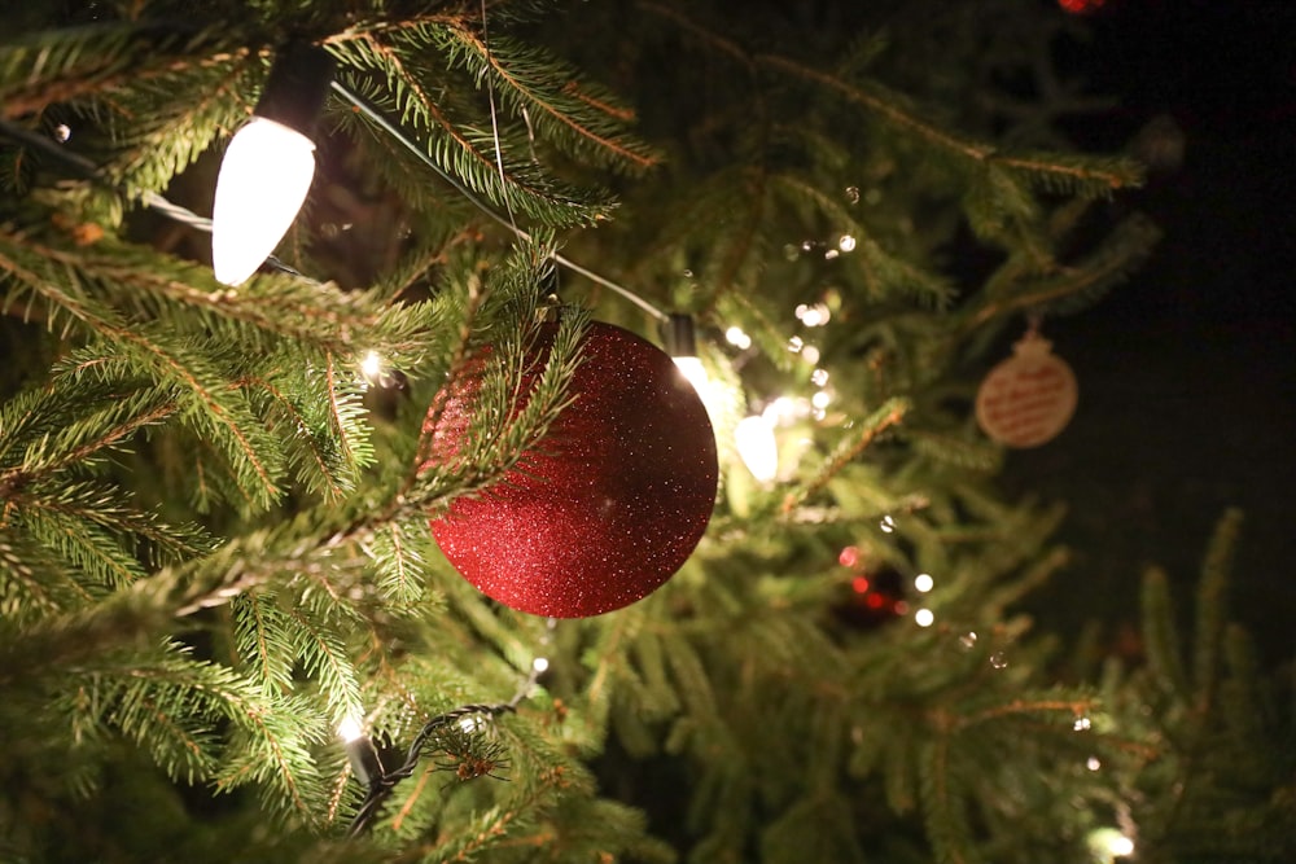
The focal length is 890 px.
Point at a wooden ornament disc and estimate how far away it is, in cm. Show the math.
Location: (1027, 395)
Edge pixels: (1002, 443), (1051, 343)
Apparent size = sqrt((1051 - 1002)^2 + (443 - 343)^2) = 111 px
Physical size ≈ 7.4 cm
Depth = focal length * physical size / apparent size = 890 * 7.4 / 111 = 59.3 cm
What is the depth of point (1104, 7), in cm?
59.5
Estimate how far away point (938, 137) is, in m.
0.377
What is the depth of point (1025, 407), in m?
0.591
